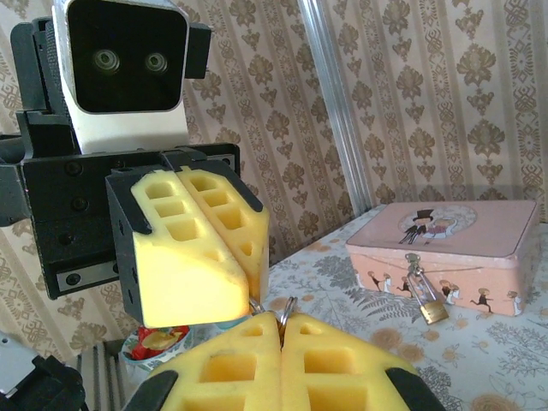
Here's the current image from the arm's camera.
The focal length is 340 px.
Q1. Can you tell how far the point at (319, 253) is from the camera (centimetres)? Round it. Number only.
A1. 75

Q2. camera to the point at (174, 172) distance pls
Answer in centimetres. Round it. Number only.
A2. 14

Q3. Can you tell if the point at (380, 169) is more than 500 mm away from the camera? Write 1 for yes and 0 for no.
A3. 1

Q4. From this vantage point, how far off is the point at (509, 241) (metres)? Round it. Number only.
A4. 0.42

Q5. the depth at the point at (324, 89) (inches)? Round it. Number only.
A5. 35

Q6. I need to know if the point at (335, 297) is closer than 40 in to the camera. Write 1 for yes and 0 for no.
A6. 1

